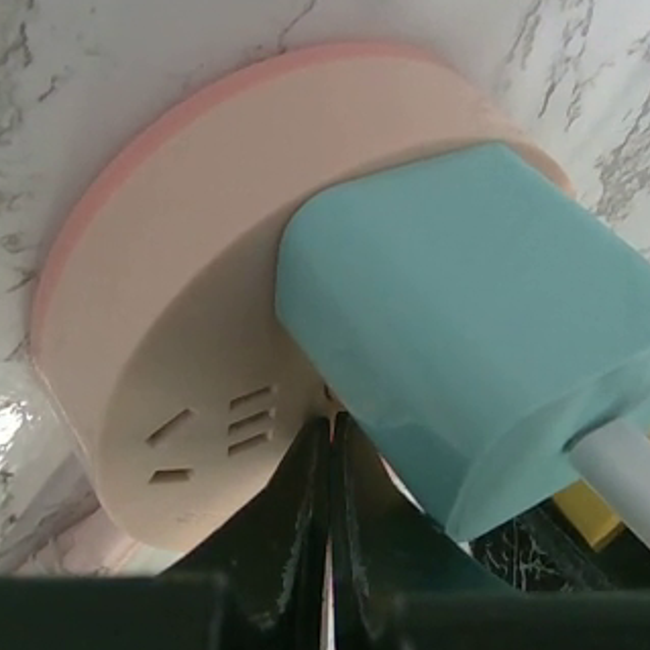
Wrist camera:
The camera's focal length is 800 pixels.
(1) Would pulling the teal plug to the right bring it closer to the centre of the photo?
Solution: No
(2) If this photo were flipped left-to-right, on which side would the teal plug appear, left or right?
Solution: Left
(3) Which way, left or right, should you tell someone standing in front of the camera and facing it to turn so the round pink socket is straight ahead?
Solution: Right
